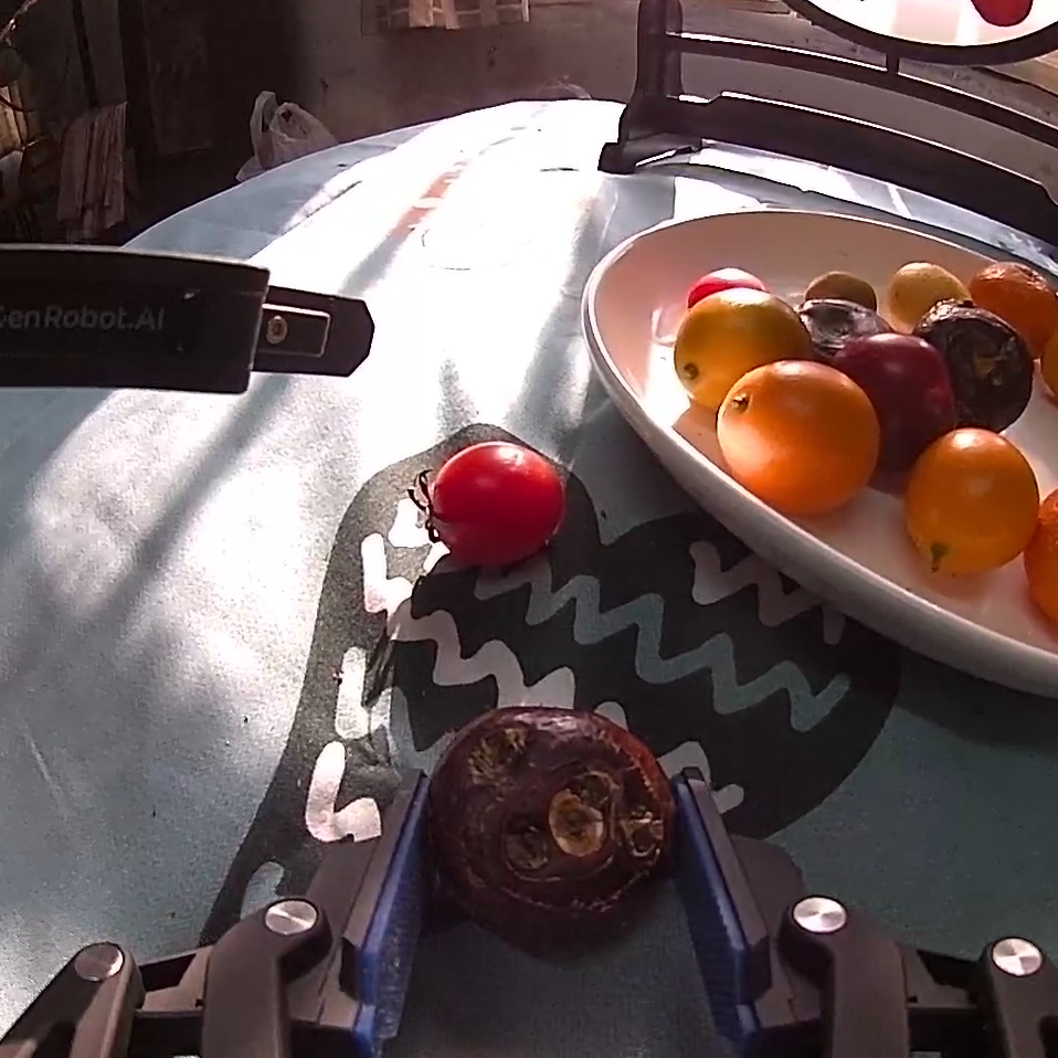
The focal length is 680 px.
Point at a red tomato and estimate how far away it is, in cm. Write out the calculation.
Location: (497, 501)
Edges: (433, 534), (558, 471)
Size in the image = √((558 - 433)² + (534 - 471)²) = 140 px
True size ≈ 3.4 cm
Distance = focal length × true size / size in the image = 680 × 3.4 / 140 = 16.5 cm
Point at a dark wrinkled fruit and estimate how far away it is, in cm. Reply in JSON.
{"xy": [982, 347], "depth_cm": 17.0}
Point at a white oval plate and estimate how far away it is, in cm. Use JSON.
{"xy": [896, 606], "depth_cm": 11.4}
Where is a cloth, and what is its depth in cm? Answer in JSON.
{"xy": [135, 736], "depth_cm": 13.9}
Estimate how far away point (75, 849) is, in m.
0.119
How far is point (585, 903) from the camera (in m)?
0.101
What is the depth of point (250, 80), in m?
1.080
